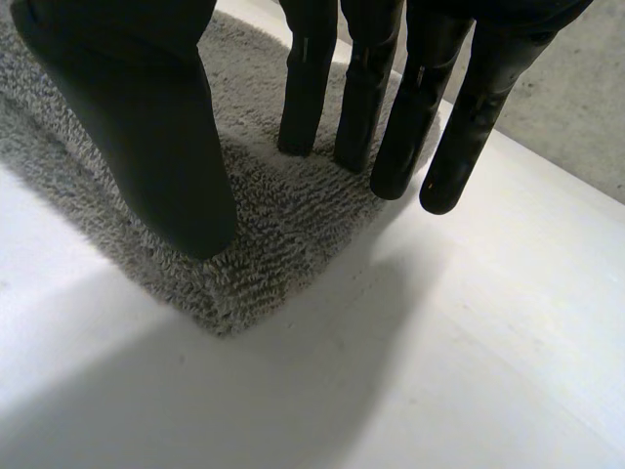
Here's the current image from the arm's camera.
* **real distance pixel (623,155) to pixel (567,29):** 7.7 inches
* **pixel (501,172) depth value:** 19.7 inches
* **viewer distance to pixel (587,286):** 14.7 inches
